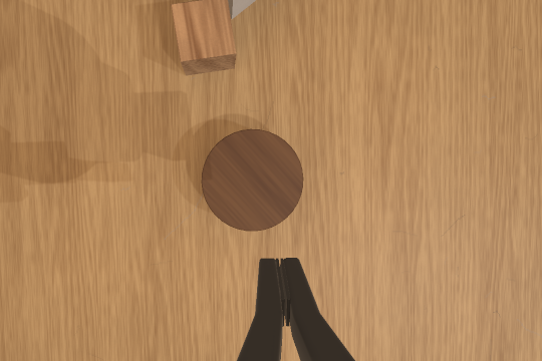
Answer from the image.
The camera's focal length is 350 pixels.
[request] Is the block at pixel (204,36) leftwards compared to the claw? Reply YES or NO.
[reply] YES
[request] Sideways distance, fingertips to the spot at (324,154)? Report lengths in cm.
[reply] It's 3.6 centimeters to the right.
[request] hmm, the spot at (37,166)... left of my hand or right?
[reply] Left, that's it.
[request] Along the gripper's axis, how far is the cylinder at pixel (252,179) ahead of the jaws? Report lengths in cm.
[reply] The cylinder at pixel (252,179): 7.4 centimeters.
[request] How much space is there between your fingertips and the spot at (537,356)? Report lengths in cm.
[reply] About 22.2 centimeters straight-line.
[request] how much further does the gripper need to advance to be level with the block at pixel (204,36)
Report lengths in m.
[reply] Approximately 0.087 meters.
